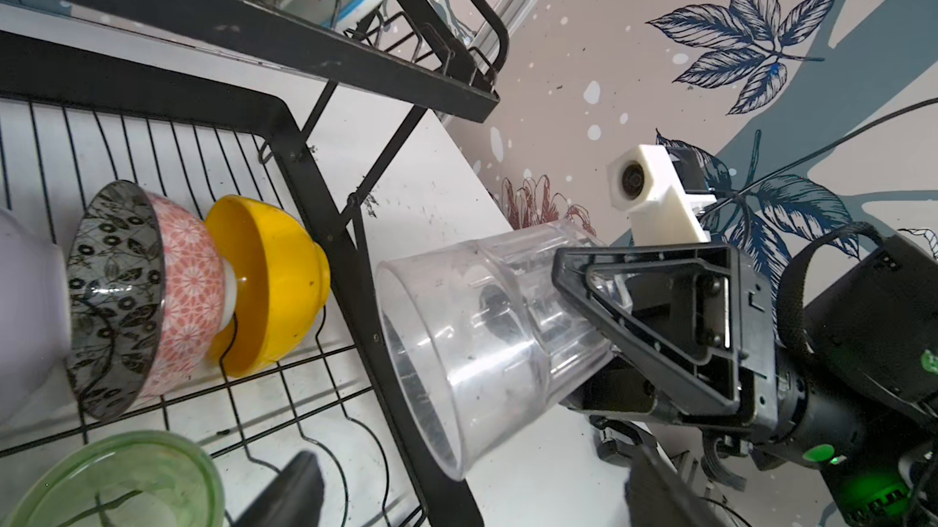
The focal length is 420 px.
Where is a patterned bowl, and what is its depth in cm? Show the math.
Position in the image: (182, 289)
Edges: (78, 401), (187, 212)
Size in the image = sqrt((187 - 78)**2 + (401 - 212)**2) = 218 px
Real size ~ 11.5 cm
Distance = focal length * real size / size in the image = 420 * 11.5 / 218 = 22.2 cm
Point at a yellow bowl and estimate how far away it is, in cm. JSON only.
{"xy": [270, 250], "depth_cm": 24.6}
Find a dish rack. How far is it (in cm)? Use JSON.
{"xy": [12, 118], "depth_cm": 30.1}
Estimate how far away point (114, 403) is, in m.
0.220
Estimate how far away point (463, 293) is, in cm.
15.2
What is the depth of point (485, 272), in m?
0.160
